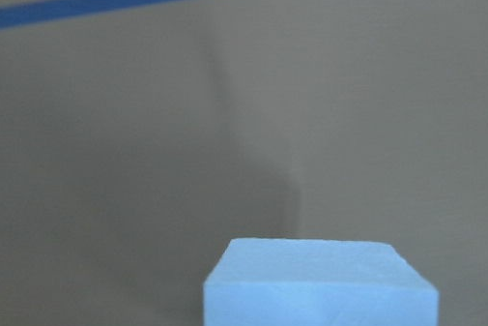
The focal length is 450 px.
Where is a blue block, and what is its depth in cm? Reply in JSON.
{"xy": [274, 293], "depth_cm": 11.5}
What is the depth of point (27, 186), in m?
0.21
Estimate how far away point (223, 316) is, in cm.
11.6
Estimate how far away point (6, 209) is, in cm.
20.5
